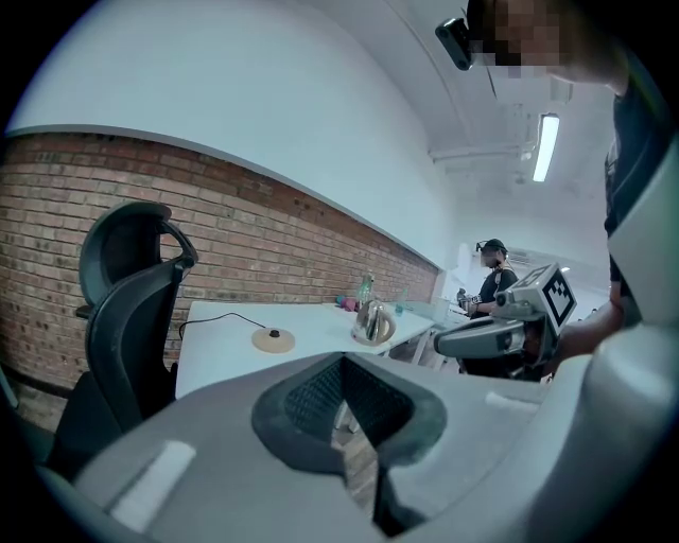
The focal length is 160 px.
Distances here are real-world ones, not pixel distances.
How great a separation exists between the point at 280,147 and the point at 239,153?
206 millimetres

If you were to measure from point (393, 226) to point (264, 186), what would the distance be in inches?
43.68

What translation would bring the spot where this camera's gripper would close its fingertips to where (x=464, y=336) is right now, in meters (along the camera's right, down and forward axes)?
(0.126, 0.018, 0.037)

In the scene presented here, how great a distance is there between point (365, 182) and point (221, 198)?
36.66 inches

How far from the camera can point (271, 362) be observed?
42.5 cm

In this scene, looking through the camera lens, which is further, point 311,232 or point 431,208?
point 431,208

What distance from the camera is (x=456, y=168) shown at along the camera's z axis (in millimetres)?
2196

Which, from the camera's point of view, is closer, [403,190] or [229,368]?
[229,368]

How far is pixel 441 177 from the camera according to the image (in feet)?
7.291

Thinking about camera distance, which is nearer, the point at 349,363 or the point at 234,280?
the point at 349,363

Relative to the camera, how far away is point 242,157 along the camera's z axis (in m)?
0.539

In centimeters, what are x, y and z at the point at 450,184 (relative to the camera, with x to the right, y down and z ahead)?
(212.5, -178.8, 261.6)

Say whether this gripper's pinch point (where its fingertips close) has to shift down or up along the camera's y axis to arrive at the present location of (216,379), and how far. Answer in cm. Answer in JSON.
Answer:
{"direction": "down", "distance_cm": 20.6}

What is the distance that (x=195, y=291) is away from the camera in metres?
0.616

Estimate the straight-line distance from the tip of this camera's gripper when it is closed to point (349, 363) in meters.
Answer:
0.014

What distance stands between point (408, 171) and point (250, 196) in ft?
5.125

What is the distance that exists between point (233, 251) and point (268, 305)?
356 mm

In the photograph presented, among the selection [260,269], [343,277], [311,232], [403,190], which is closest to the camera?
[260,269]

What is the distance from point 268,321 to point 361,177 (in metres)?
1.082

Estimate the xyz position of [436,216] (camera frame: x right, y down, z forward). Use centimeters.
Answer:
(144.2, -87.9, 222.2)

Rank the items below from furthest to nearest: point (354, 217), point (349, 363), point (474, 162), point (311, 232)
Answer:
point (474, 162) → point (354, 217) → point (311, 232) → point (349, 363)

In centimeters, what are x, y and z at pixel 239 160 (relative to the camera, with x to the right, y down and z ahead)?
(-47.5, -51.0, 55.9)

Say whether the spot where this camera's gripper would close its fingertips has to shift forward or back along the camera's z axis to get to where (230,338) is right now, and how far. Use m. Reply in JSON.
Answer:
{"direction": "forward", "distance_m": 0.351}

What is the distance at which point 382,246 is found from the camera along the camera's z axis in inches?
62.57

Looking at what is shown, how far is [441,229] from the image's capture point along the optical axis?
250.5 cm

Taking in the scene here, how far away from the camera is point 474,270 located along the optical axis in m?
4.611

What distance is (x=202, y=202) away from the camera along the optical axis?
22.43 inches
